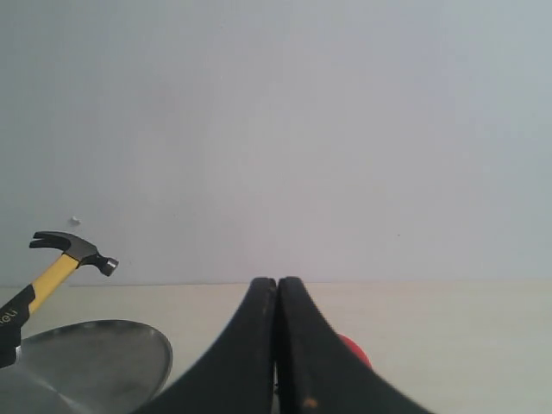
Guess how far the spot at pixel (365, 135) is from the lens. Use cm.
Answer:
62.4 cm
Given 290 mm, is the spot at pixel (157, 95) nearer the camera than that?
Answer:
no
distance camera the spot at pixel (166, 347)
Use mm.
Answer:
541 mm
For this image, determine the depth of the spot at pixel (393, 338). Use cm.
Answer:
54.2 cm
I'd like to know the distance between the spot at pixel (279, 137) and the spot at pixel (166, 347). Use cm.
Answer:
32.7 cm
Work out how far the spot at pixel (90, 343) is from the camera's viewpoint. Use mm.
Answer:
570 mm
